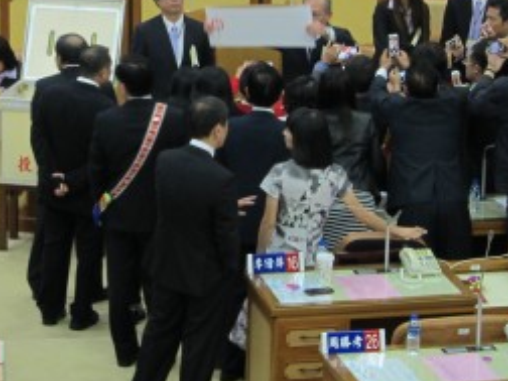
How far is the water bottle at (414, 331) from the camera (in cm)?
763.7
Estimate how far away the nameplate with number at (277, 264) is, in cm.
849.2
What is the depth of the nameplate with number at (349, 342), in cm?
755.9
